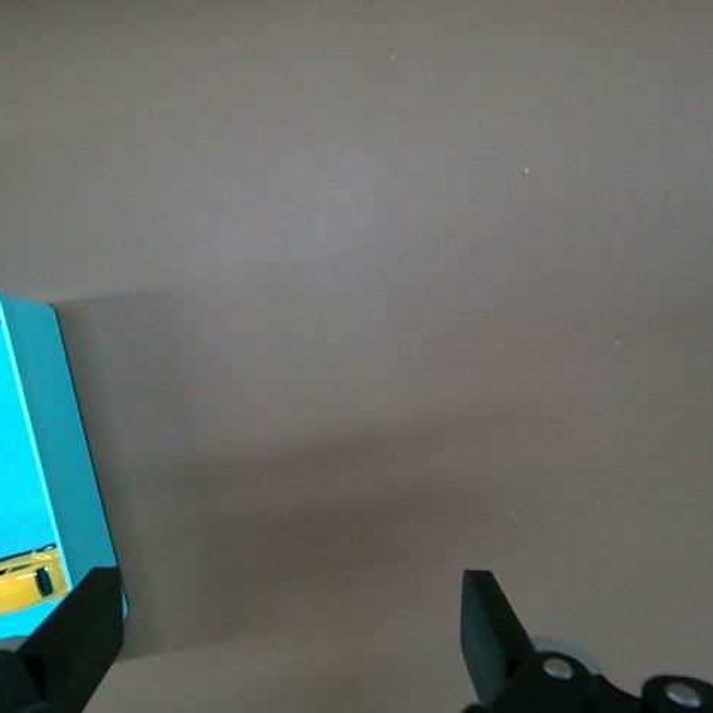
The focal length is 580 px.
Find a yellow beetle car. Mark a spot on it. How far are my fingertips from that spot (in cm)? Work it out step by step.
Where the fingertips would meet: pixel (295, 580), depth ≈ 16.4 cm
Yellow beetle car: pixel (5, 585), depth ≈ 49.3 cm
Ahead = object depth - fingertip depth = 49.3 - 16.4 = 32.9 cm
Right of the fingertips ≈ -27.2 cm
Down from the fingertips ≈ 13.1 cm
Distance = √(ahead² + right² + down²) = √(32.9² + (-27.2)² + 13.1²) = 44.7 cm
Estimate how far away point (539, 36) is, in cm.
49.5
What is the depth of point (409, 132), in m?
0.502
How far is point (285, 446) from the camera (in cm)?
52.7
